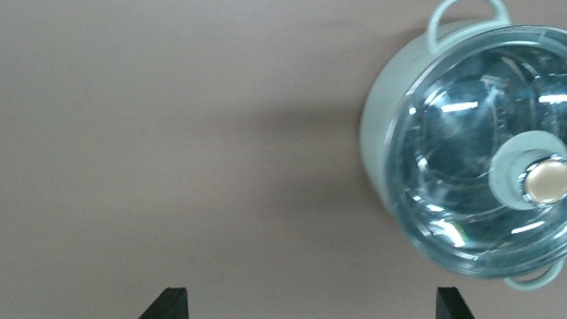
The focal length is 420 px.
| distance, fingertips to the lid | 23.8 centimeters |
